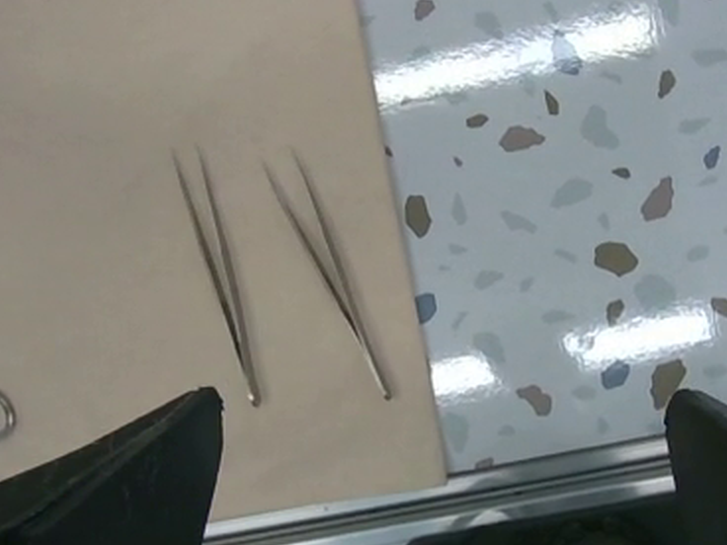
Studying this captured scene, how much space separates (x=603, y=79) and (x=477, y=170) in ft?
0.239

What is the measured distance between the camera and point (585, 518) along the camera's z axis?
37.8 centimetres

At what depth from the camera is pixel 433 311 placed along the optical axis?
385 mm

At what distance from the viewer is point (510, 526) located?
1.267 feet

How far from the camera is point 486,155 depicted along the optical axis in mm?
374

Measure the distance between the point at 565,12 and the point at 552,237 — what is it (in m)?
0.105

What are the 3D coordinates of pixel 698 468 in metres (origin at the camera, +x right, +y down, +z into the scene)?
(0.056, 0.033, 0.124)

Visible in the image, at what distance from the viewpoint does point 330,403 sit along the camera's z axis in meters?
0.396

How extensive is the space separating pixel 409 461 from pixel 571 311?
112 millimetres

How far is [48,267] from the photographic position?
414mm

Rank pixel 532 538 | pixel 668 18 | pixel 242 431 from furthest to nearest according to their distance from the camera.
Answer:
1. pixel 242 431
2. pixel 532 538
3. pixel 668 18

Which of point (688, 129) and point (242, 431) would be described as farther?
point (242, 431)

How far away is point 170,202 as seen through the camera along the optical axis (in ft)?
1.311

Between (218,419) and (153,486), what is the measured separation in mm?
34

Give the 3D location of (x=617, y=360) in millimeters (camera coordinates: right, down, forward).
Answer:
(125, 43, 372)

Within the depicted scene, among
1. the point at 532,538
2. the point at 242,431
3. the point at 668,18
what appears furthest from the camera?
the point at 242,431

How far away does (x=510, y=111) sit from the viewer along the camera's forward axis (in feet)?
1.213

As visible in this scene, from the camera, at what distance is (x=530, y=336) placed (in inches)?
14.89

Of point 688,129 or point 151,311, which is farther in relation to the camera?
point 151,311

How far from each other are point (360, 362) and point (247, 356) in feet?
0.189

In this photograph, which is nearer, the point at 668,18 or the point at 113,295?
the point at 668,18

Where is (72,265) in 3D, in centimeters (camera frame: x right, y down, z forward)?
(-14.6, -0.3, 41.2)

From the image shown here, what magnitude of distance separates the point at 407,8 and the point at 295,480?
0.241m
